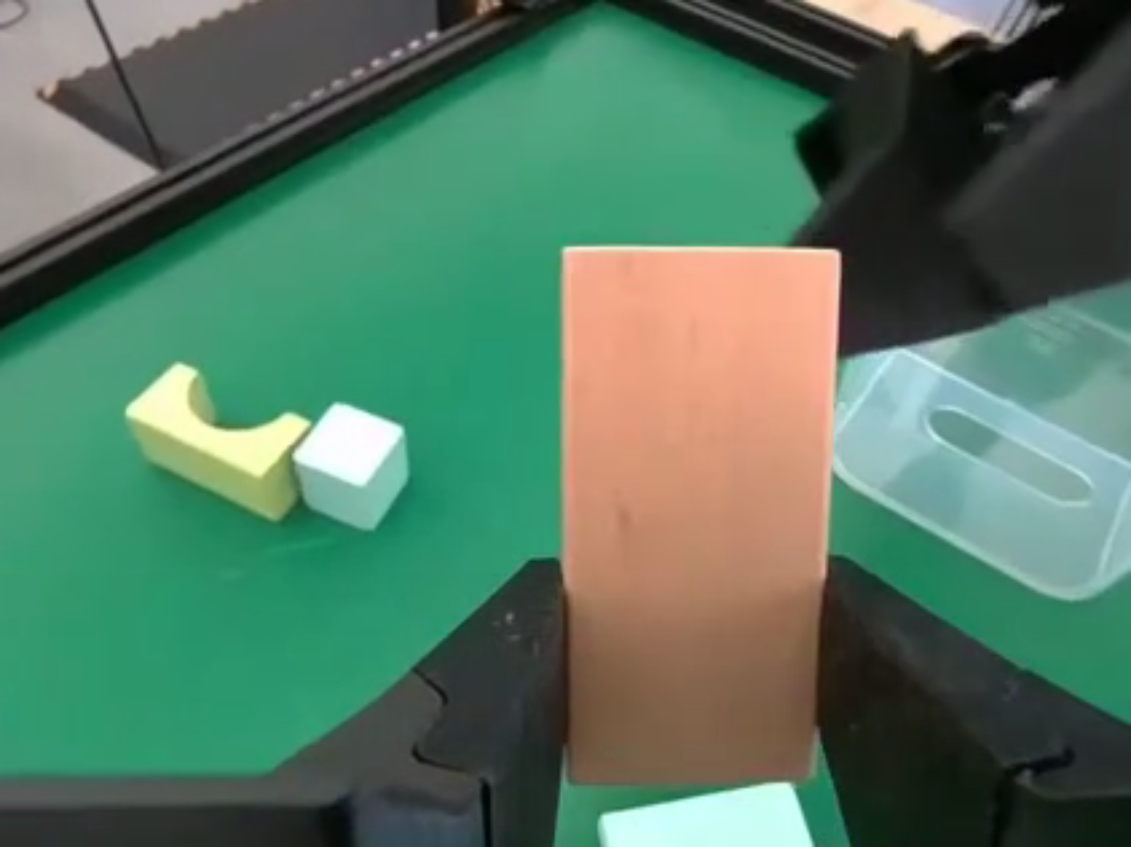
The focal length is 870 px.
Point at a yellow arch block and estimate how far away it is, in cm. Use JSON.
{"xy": [237, 459], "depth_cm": 29.7}
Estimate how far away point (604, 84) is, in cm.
52.3
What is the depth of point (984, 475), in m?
0.305
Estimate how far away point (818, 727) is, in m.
0.100
